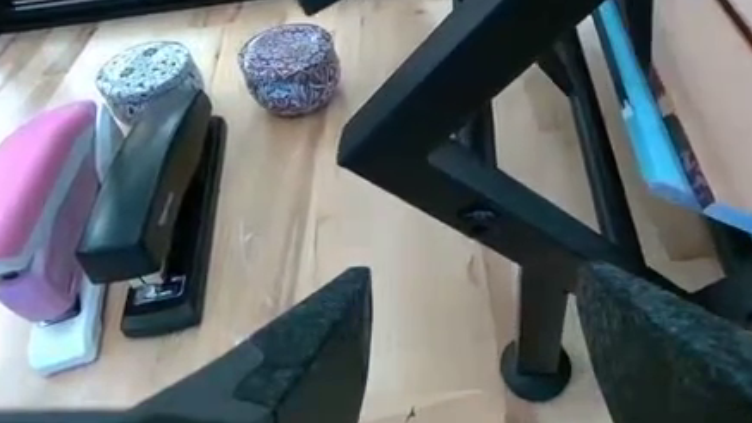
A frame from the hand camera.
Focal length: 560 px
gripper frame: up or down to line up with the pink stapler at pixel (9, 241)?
down
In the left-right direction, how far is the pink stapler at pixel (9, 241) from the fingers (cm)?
17.9 centimetres left
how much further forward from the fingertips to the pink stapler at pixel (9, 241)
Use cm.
10.7 centimetres
